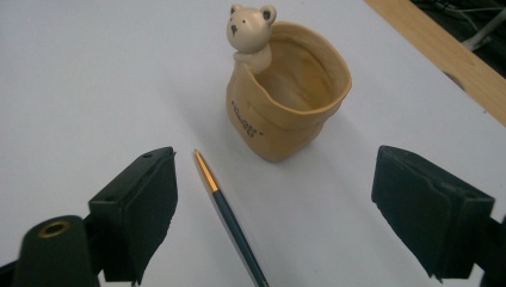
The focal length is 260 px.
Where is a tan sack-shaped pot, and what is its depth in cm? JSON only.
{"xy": [275, 123], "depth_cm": 16.7}
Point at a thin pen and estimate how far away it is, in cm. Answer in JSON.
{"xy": [226, 211], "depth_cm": 19.4}
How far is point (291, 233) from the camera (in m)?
0.199
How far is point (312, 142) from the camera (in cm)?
23.5
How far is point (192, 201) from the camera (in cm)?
19.9
